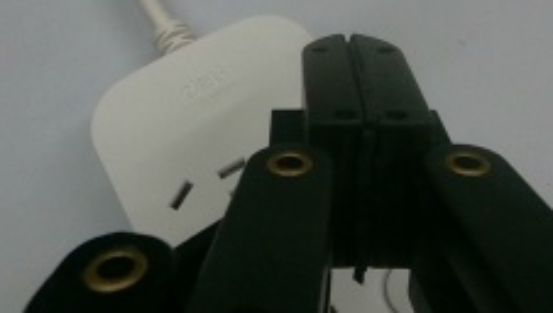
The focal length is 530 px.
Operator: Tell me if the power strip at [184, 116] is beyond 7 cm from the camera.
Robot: yes
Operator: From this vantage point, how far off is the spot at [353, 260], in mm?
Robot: Depth: 89 mm.
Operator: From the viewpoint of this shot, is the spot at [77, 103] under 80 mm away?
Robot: no
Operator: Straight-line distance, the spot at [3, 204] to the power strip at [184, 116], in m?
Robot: It comes to 0.070 m.
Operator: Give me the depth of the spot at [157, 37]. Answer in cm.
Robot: About 16.5 cm.
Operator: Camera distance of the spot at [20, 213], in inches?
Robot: Roughly 6.7 in.
